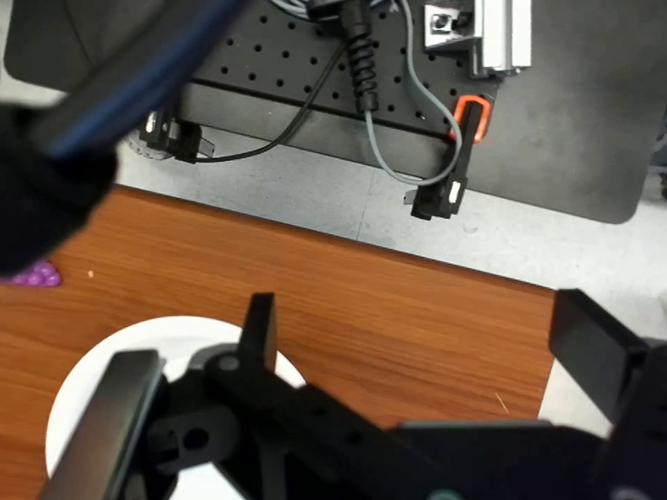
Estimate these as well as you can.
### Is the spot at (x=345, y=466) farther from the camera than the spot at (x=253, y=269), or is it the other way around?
the spot at (x=253, y=269)

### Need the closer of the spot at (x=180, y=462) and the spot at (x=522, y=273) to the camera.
the spot at (x=180, y=462)

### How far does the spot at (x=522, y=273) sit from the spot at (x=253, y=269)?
961 millimetres

